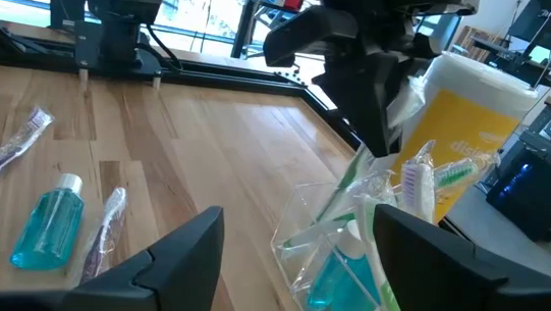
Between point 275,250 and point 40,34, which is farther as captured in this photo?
point 40,34

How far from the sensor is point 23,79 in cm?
43.6

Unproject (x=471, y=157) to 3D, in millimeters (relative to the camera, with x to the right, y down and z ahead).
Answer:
(206, 2, 346)

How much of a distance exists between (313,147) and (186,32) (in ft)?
10.370

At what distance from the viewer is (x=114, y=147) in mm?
383

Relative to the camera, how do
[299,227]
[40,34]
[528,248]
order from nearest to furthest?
[299,227]
[40,34]
[528,248]

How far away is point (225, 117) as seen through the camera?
0.530 metres

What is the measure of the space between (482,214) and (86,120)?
264.7 centimetres

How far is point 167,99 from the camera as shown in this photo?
1.706 ft

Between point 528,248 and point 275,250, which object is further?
point 528,248

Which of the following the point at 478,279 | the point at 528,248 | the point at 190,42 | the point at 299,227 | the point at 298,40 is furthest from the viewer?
the point at 190,42

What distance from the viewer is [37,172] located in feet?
1.029

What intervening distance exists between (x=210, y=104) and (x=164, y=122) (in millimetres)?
110

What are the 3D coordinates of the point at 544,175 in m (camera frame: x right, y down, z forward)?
(1.888, 0.144, 2.290)

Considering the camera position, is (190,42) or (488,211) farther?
(190,42)

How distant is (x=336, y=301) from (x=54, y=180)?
11.14 inches

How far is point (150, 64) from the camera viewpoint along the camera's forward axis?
0.542m

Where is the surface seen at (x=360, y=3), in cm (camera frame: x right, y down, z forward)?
(5.7, -10.2, 22.2)

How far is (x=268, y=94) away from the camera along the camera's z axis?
67.0 cm

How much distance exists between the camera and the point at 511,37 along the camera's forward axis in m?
2.913

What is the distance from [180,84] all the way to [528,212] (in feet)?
8.913

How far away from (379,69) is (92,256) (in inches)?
10.30

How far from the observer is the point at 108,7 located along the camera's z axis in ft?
1.511
